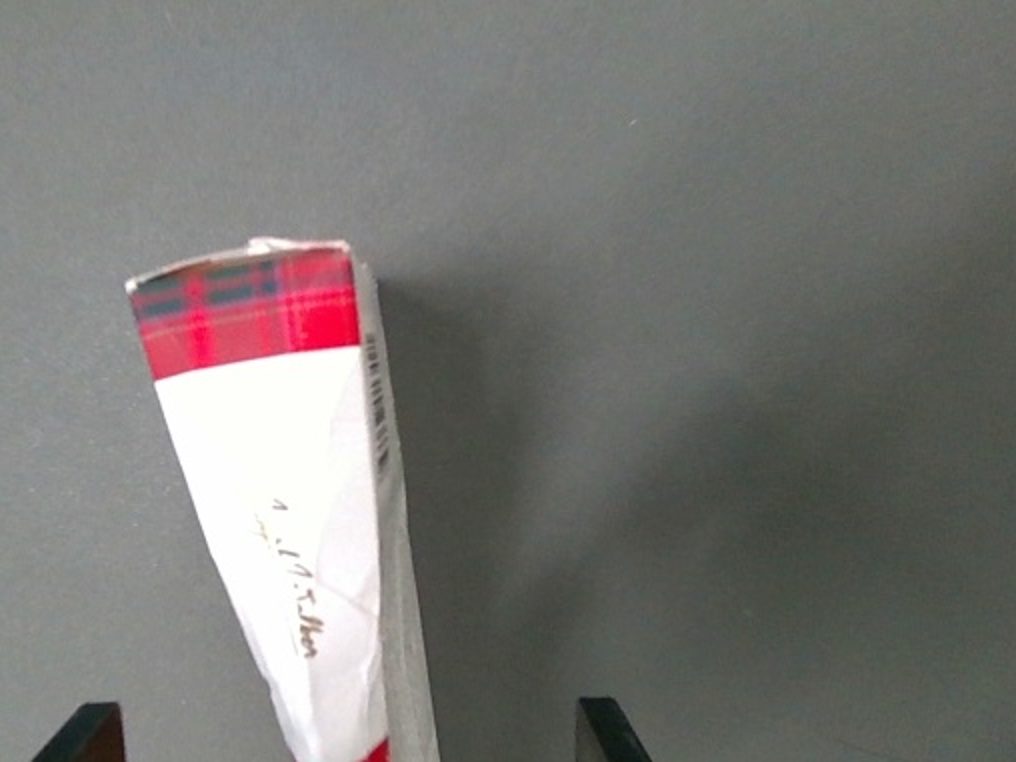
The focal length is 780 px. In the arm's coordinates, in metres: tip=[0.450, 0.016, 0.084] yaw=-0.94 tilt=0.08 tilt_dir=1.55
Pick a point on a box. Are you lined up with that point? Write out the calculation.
Box: at (295, 571)
Where the gripper would land: (344, 706)
Offset right in the image ≈ -0.003 m
Offset up in the image ≈ 0.037 m
Image right, in the arm's axes = (cos(yaw), sin(yaw)) = (cos(-0.94), sin(-0.94)) = (0.590, -0.808)
Image up, in the arm's axes = (-sin(yaw), cos(yaw)) = (0.808, 0.590)
Move = offset right * image right + offset up * image up = -0.003 * (0.590, -0.808) + 0.037 * (0.808, 0.590) = (0.028, 0.024) m
Target = tip + move = (0.450, 0.016) + (0.028, 0.024) = (0.478, 0.040) m
Distance to move = sqrt(0.028^2 + 0.024^2) = 0.037 m
Lined up (within 0.02 m)? 0.037 >= 0.02, so no
